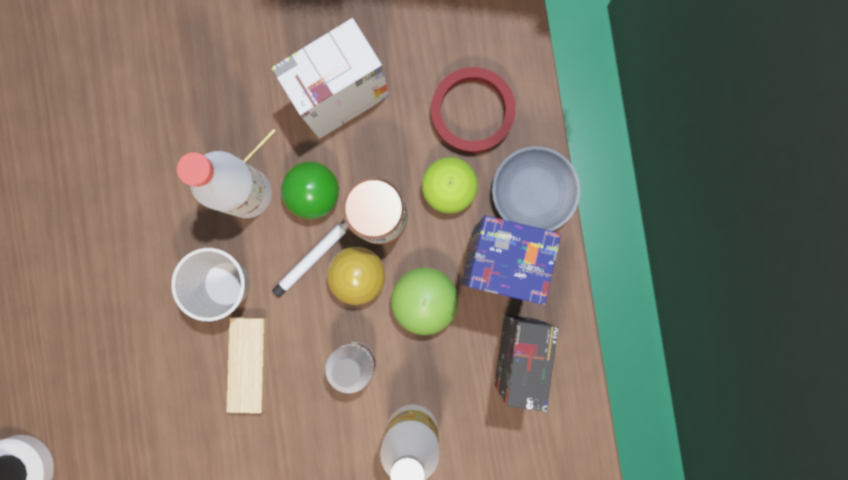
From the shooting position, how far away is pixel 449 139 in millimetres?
1005

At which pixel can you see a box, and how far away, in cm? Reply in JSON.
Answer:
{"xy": [525, 362], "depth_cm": 85.2}

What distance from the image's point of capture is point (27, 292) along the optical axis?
1.026m

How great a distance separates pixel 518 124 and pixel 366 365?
0.339m

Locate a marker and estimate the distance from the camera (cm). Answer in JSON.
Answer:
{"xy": [310, 259], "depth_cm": 101.2}

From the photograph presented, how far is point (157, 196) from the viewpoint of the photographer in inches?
40.52

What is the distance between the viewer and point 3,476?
36.63 inches

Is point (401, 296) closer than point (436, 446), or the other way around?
point (436, 446)

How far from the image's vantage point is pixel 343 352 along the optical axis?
0.933 meters

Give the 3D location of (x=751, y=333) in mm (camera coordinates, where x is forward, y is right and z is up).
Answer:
(1266, 482, -137)

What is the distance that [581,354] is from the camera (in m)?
1.017

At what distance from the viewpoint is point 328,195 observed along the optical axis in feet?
3.190

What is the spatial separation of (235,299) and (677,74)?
833 millimetres

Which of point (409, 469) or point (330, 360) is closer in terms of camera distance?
point (409, 469)

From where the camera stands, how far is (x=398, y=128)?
1.030m

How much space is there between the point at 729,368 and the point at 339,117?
79.3cm

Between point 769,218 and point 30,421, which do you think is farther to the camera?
point 769,218

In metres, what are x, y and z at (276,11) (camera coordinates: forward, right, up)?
(1.038, -0.178, 0.275)

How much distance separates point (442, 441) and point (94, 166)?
0.529 m
